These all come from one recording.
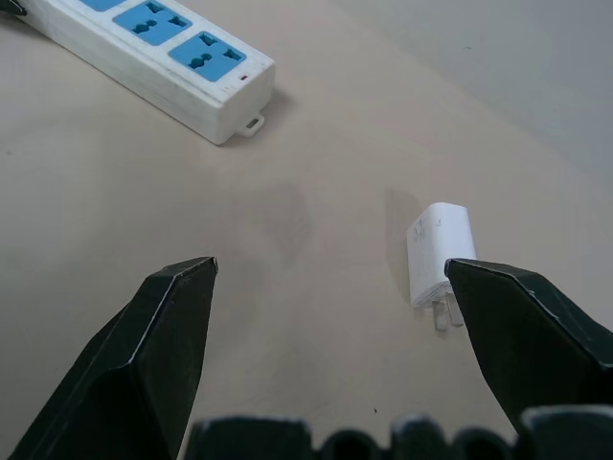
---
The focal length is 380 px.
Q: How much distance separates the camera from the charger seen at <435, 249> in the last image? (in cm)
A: 18.6
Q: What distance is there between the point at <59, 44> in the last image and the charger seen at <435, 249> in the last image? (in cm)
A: 25.5
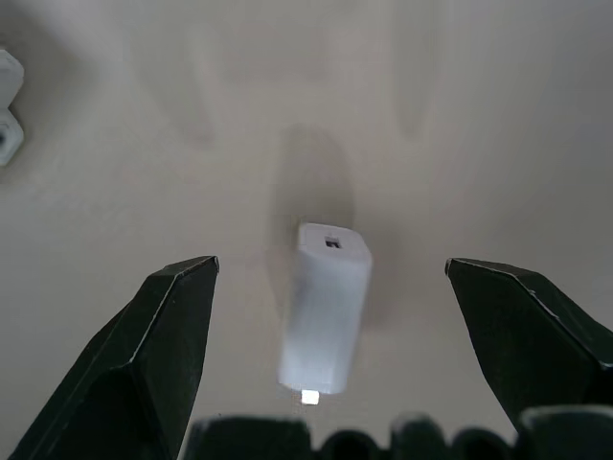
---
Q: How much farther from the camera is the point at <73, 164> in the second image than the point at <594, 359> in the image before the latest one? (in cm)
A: 8.5
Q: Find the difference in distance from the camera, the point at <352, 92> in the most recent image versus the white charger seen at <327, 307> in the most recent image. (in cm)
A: 2.1
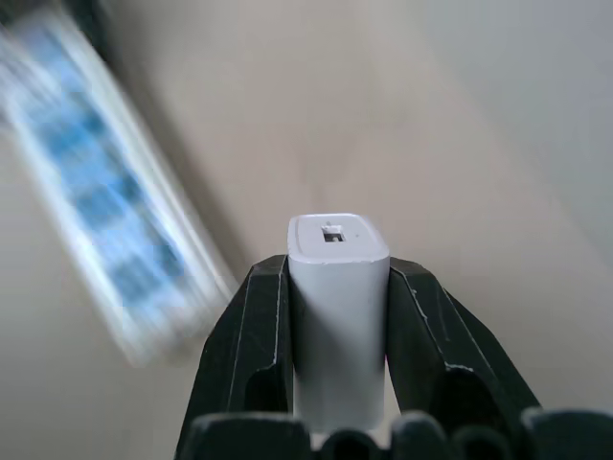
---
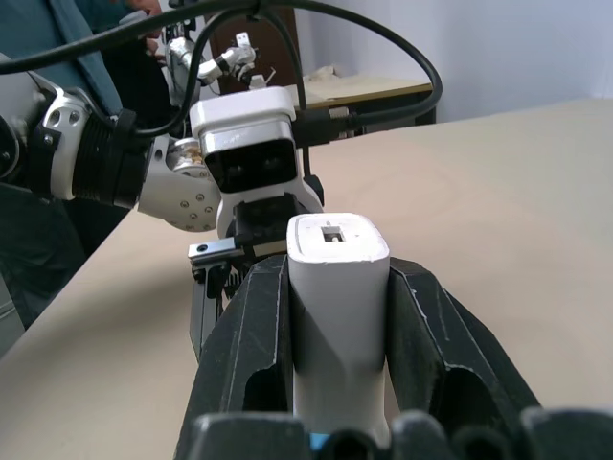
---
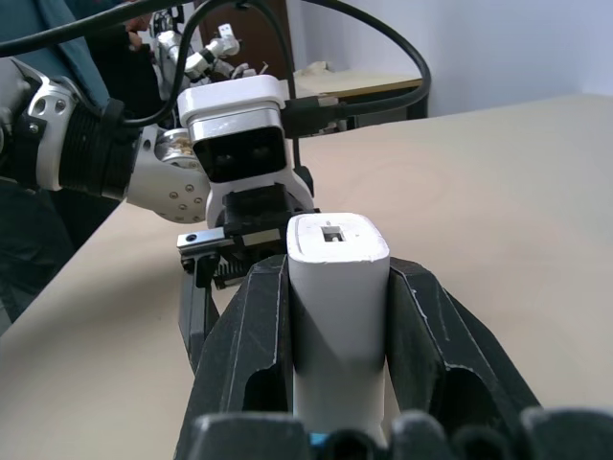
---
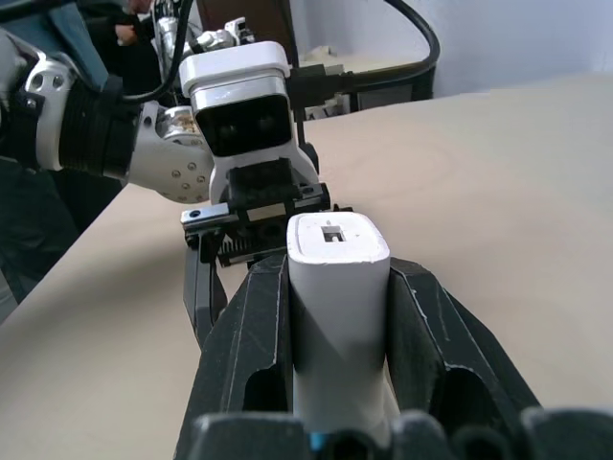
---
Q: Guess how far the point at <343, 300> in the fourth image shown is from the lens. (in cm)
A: 7.8
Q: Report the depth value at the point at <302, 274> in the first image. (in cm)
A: 19.9
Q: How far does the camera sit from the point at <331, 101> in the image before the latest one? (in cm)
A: 18.7
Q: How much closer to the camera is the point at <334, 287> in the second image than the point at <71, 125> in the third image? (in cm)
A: 8.5
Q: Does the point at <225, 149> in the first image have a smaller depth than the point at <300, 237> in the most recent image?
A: No.
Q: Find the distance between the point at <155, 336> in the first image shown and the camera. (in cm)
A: 6.3
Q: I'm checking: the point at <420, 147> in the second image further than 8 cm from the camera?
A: Yes.
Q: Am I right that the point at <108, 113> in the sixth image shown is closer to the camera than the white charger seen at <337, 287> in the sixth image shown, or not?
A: No.
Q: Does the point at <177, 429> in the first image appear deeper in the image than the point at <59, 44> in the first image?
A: No.
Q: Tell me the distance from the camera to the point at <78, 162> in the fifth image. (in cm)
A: 23.9
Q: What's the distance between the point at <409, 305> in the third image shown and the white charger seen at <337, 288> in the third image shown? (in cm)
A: 1.4
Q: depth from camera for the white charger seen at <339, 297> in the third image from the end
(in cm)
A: 7.8
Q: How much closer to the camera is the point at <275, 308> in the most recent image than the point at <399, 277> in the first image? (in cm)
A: 14.2
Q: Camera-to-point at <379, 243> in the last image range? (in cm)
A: 8.7
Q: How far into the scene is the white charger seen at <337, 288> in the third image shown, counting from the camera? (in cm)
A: 7.7
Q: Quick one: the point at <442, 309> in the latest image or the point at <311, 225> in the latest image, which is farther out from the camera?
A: point at <311, 225> in the latest image
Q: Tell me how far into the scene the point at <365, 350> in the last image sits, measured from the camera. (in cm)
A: 8.4
